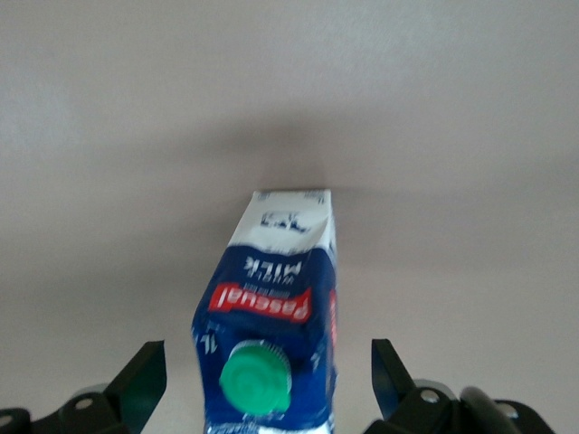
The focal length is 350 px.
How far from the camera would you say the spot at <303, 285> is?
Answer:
I'd estimate 20.1 cm.
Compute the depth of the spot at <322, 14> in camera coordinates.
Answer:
It's 28.2 cm away.
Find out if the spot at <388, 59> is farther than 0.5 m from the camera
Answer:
no
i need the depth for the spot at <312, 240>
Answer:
24.7 cm or so.
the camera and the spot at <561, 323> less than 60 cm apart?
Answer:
yes
